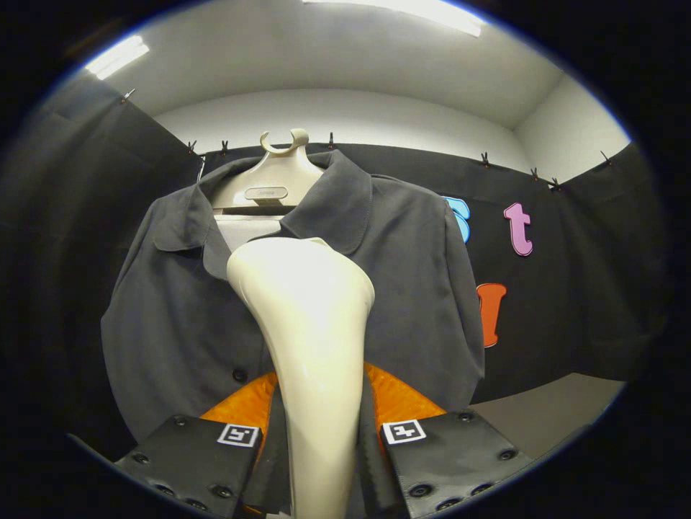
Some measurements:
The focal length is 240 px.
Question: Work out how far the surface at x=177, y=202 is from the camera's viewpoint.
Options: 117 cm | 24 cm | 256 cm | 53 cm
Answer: 24 cm

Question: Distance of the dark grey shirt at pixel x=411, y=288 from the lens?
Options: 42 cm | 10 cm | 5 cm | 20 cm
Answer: 20 cm

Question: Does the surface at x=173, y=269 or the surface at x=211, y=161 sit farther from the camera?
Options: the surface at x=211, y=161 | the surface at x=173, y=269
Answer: the surface at x=211, y=161

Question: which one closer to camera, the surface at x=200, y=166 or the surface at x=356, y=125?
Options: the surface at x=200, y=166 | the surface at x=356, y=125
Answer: the surface at x=200, y=166

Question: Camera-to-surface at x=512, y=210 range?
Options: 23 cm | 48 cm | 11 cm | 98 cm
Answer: 98 cm

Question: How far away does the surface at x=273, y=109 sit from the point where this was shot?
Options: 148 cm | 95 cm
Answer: 148 cm

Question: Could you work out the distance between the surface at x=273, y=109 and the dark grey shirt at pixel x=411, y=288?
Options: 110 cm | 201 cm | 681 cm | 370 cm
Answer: 201 cm

